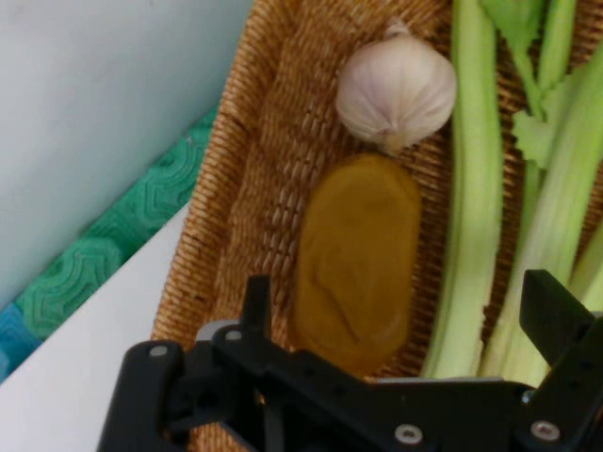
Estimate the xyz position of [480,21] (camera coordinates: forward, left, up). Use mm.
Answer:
(236, -73, 84)

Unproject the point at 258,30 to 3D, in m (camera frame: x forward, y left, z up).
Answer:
(0.228, 0.017, 0.078)

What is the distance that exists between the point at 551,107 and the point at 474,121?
0.030 metres

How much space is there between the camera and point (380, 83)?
0.224 m

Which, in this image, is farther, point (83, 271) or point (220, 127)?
point (83, 271)

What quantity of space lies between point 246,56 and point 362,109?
0.167 ft

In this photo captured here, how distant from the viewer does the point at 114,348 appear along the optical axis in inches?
11.53

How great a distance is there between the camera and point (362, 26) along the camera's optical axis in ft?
0.823

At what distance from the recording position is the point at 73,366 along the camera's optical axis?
0.973ft

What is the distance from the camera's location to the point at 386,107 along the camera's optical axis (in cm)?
22.6

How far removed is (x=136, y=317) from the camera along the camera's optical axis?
0.291 meters

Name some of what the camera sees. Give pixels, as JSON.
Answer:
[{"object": "celery", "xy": [476, 227]}, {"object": "potato", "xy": [357, 265]}]

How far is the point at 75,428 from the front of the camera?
293mm

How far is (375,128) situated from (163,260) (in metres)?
0.129

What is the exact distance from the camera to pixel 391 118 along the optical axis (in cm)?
22.8

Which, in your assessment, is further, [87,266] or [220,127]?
[87,266]

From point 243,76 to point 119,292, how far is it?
134 millimetres
